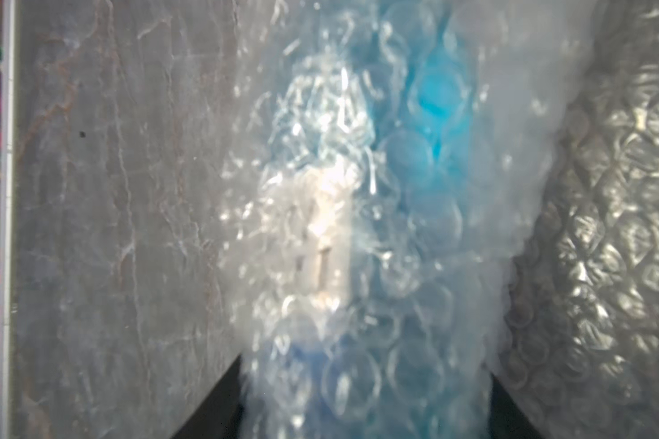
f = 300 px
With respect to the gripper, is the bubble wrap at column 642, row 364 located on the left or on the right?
Right

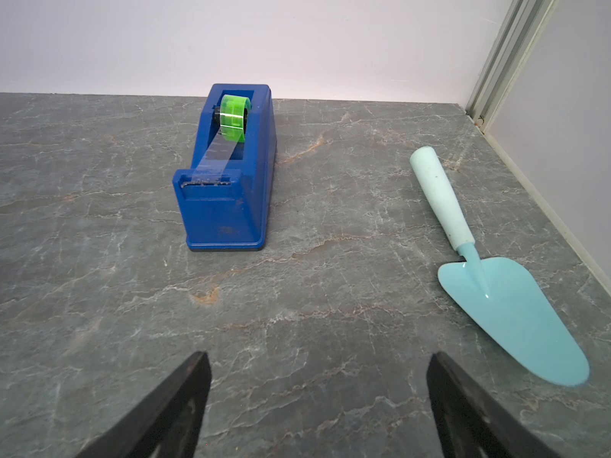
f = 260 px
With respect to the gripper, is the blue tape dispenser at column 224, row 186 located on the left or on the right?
Left

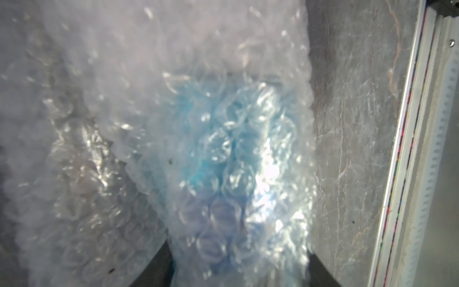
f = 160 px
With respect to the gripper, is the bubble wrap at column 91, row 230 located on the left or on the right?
Left

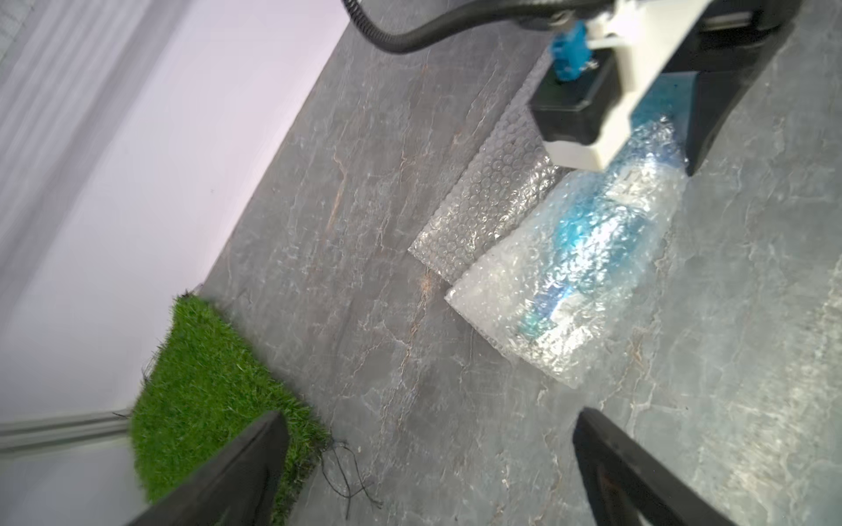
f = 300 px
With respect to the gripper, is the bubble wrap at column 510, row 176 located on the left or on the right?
Right

